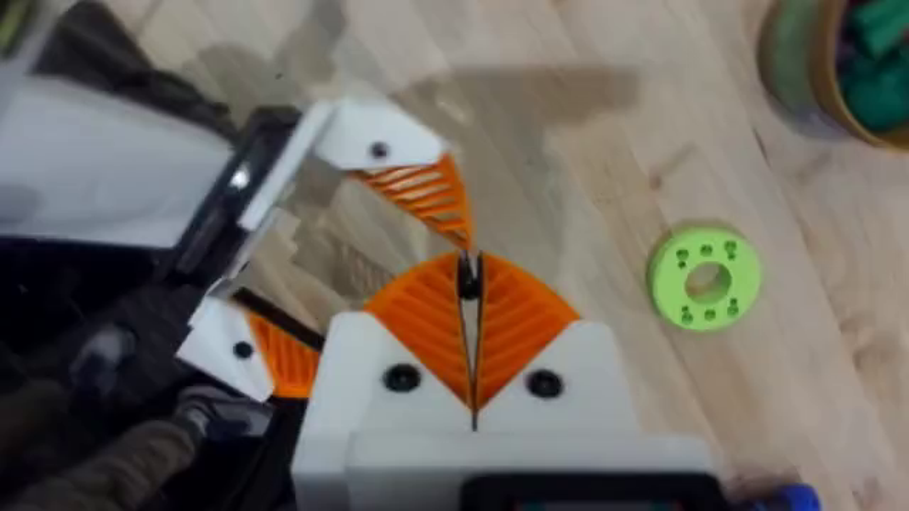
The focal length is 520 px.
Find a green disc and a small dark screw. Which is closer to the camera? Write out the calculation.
Green disc: at (705, 264), depth: about 44.3 cm
Small dark screw: at (402, 375), depth: about 14.2 cm
Compare the depths: 14.2 < 44.3
Closer to the camera: small dark screw
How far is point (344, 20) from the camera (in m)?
0.391
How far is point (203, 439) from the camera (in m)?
1.355
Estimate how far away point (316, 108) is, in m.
0.228
